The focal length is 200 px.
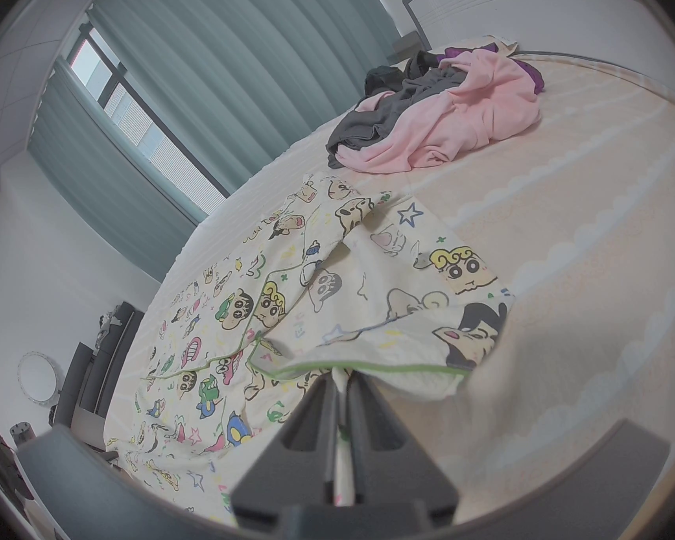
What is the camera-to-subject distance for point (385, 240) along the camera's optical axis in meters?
0.184

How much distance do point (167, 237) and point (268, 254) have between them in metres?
2.143

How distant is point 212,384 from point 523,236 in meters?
0.314

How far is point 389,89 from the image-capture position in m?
0.362

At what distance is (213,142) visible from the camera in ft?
3.968

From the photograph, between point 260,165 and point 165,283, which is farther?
point 260,165

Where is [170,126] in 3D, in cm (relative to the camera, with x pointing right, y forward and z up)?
(-132.0, 109.4, 112.3)

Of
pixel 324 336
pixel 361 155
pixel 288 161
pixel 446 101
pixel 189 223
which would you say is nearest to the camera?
pixel 324 336

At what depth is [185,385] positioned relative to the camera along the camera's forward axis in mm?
213

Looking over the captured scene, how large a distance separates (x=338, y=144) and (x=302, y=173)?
0.170 metres

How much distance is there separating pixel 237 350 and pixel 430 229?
0.219 meters

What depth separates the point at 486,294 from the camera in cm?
10.5

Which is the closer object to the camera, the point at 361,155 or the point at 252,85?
the point at 361,155

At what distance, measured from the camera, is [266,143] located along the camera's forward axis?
4.228 ft

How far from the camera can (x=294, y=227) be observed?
0.276m

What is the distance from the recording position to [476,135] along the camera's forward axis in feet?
0.581

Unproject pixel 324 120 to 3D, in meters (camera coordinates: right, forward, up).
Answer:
(-0.091, 1.230, 1.044)

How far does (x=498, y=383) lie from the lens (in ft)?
0.254

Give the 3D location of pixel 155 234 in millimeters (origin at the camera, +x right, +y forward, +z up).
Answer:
(-1822, 1593, 349)

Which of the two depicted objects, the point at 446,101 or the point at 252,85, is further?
the point at 252,85

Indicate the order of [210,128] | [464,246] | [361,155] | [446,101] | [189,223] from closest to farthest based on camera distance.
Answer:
[464,246]
[446,101]
[361,155]
[210,128]
[189,223]

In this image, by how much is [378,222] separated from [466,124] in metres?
0.160

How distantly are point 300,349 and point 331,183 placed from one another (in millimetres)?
209
